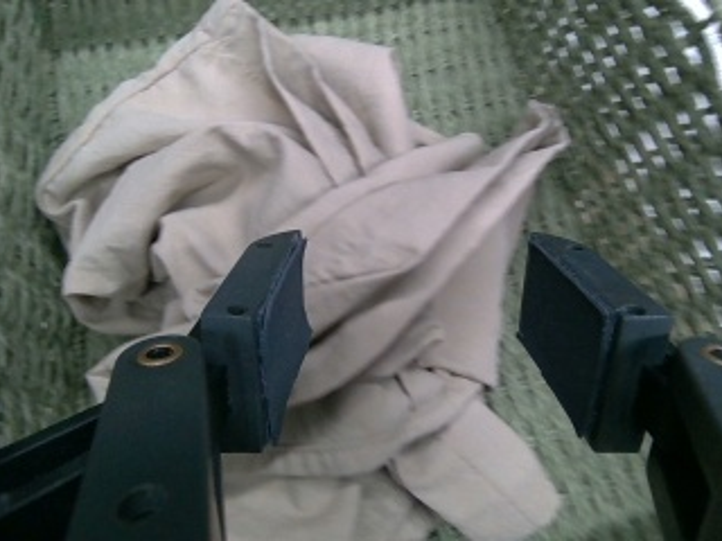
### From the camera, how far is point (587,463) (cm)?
The camera is 21.6 cm from point (587,463).

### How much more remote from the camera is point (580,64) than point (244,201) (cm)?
by 5.8 cm

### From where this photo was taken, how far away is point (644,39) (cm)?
18.6 cm from the camera.

